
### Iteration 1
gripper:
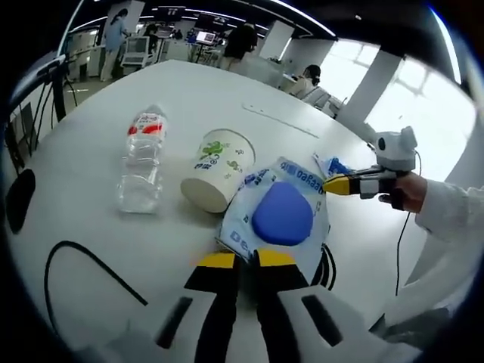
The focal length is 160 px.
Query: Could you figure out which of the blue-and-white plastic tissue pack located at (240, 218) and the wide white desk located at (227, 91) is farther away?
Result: wide white desk

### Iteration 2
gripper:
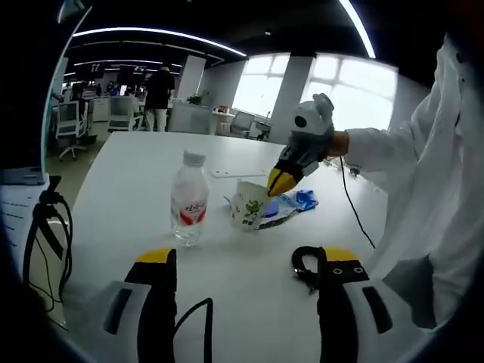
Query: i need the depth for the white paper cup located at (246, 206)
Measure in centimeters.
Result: 26.4
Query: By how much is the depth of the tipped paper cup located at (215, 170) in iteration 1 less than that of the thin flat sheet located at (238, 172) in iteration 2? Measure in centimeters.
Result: 49.2
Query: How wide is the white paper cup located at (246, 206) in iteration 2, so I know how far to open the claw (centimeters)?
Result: 6.3
